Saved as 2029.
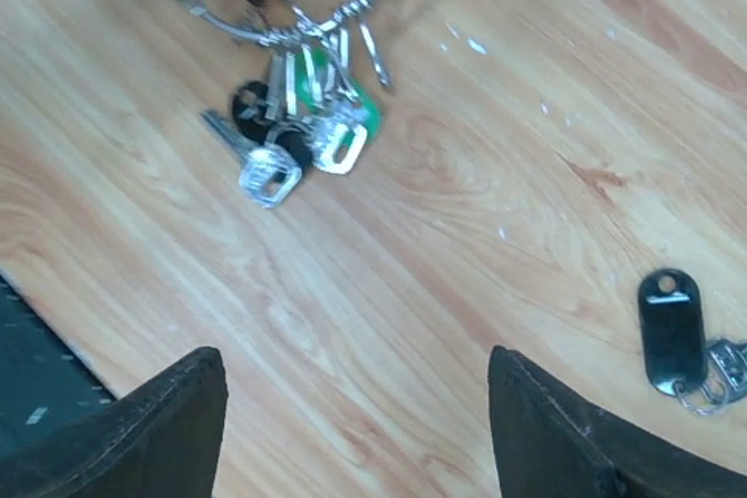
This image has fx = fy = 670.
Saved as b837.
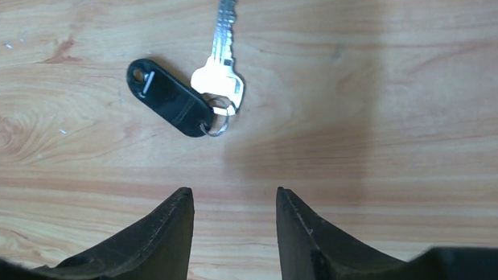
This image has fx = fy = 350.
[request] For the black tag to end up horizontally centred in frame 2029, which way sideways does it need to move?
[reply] left
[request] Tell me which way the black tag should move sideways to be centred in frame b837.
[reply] right
